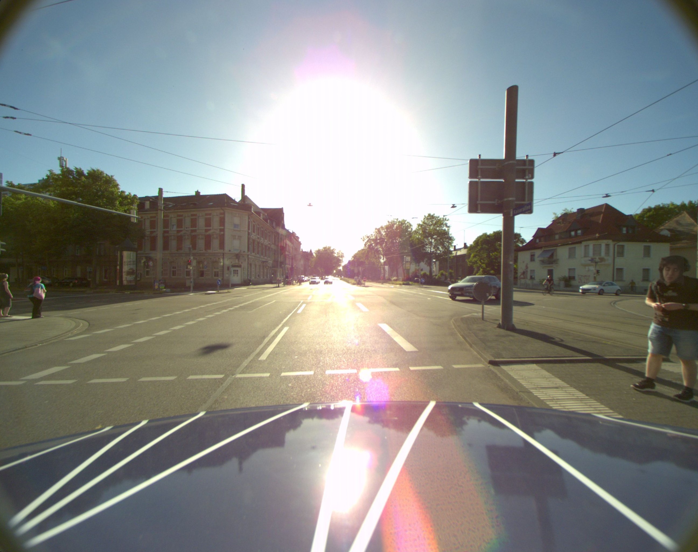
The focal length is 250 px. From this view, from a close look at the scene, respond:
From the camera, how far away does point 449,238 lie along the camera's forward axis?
176ft

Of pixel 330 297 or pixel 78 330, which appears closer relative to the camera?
pixel 78 330

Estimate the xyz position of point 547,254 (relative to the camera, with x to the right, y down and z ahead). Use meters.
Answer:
(33.14, -4.06, 41.32)

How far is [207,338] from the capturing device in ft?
21.8

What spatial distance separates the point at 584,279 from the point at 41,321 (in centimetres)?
5387

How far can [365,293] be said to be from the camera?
67.8 feet

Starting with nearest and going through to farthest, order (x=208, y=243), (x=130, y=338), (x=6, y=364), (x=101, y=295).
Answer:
(x=6, y=364)
(x=130, y=338)
(x=101, y=295)
(x=208, y=243)

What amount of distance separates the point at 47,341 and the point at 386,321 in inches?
369

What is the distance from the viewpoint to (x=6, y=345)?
5951 millimetres

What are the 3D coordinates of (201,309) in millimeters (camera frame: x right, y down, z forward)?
(-7462, 1547, 12241)

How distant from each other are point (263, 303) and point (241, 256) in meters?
24.7

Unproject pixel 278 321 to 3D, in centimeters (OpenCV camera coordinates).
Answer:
(-269, 159, 917)

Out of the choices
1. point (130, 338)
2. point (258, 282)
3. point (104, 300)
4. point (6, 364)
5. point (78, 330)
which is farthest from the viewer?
point (258, 282)

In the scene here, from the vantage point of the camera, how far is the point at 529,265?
152ft

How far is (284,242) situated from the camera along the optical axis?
61.8 meters

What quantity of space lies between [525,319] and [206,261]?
36018 millimetres

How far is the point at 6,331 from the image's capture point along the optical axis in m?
7.61

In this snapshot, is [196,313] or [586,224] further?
[586,224]

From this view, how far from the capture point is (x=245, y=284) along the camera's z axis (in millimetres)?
36568

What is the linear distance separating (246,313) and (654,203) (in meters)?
90.1

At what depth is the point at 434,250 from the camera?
201 feet

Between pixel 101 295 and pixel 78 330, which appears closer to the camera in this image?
pixel 78 330

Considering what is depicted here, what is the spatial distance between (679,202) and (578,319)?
8380cm
